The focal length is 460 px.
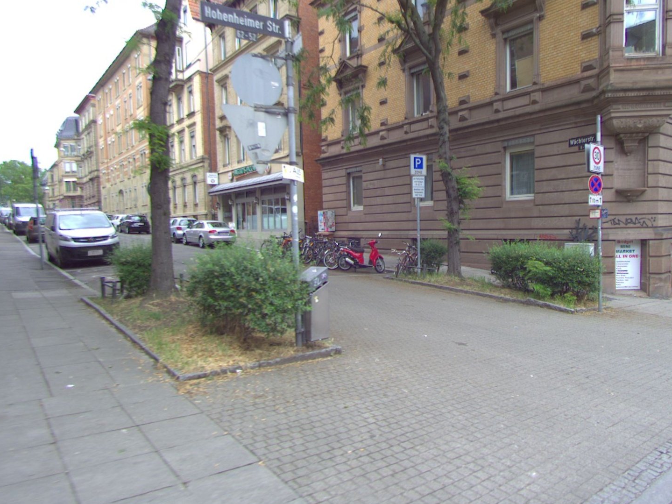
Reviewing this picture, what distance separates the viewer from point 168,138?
8308 mm

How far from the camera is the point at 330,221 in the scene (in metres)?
23.5

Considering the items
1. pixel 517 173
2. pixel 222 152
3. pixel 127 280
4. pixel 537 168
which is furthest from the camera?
pixel 222 152

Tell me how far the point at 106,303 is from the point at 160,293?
42.5 inches

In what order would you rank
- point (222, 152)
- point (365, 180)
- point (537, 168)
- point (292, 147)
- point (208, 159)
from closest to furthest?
1. point (292, 147)
2. point (537, 168)
3. point (365, 180)
4. point (222, 152)
5. point (208, 159)

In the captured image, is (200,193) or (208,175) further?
(200,193)

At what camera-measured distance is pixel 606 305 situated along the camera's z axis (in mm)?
10117

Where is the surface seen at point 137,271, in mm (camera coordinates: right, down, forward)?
(-3606, 349, 8789)

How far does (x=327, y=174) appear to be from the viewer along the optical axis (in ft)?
78.6

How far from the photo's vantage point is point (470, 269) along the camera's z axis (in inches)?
623

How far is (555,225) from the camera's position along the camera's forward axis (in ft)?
46.5

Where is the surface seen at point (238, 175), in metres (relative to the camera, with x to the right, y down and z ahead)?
(-6.62, -5.04, 32.35)

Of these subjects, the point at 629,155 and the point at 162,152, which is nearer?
the point at 162,152

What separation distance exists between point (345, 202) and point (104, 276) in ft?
48.6

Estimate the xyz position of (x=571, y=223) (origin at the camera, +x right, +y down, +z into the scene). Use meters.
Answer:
(7.23, -0.84, 13.70)

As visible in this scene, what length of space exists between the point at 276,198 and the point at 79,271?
61.8ft

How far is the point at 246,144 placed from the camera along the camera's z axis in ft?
17.6

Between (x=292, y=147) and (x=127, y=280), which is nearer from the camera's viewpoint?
(x=292, y=147)

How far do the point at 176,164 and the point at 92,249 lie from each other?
10193 mm

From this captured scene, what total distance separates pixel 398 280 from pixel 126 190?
53274mm

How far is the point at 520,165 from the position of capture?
15771 mm

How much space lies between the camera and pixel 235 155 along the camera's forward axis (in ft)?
108

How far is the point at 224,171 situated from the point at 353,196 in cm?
1475
